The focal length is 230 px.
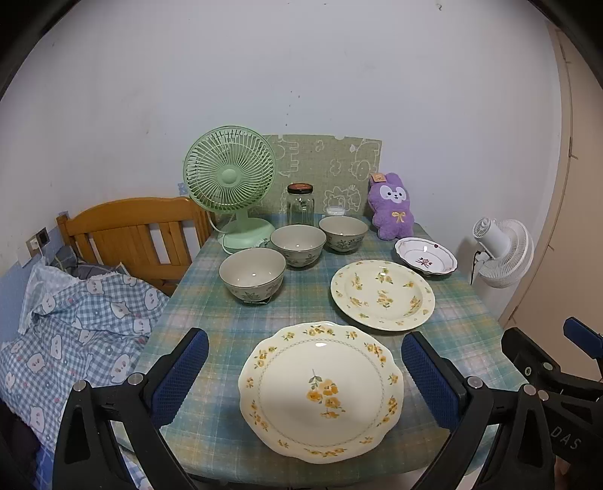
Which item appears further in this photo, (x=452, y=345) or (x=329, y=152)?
(x=329, y=152)

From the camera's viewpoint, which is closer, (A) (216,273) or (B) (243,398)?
(B) (243,398)

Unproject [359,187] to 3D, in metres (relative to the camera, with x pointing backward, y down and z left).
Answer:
(-0.733, -0.252, -0.185)

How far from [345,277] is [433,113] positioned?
650 millimetres

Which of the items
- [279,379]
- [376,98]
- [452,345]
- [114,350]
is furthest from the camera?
[376,98]

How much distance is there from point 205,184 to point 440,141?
754 millimetres

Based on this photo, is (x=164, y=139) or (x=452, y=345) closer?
(x=452, y=345)

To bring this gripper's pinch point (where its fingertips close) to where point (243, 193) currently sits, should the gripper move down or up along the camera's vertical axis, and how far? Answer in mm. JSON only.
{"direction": "up", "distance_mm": 192}

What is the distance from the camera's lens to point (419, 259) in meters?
0.564

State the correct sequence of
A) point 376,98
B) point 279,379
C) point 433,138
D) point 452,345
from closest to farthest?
point 279,379, point 452,345, point 376,98, point 433,138

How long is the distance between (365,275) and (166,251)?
0.775m

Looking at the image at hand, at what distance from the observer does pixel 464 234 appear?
0.824 meters

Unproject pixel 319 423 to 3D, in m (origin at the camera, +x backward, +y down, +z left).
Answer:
(-0.241, 0.203, -0.019)

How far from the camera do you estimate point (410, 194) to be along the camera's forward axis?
0.740m

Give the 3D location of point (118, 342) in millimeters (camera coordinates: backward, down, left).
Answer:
(-514, 247, 576)

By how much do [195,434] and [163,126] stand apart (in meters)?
0.842

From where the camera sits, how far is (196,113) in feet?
1.864

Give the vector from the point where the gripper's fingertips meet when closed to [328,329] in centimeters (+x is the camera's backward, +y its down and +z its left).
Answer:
(-21.9, 6.9, -3.8)

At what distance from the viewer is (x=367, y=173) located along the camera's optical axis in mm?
706

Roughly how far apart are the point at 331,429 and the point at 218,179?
1.651 feet

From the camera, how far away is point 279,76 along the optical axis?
52.3 cm

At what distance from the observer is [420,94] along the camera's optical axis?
538 millimetres

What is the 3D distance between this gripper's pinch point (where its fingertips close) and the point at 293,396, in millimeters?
205

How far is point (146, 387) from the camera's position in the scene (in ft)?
0.197

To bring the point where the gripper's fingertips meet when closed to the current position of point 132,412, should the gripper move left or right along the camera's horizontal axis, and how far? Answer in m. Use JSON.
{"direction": "left", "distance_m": 0.054}

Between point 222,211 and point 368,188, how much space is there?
1.563ft

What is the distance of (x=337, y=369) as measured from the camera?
1.020 ft
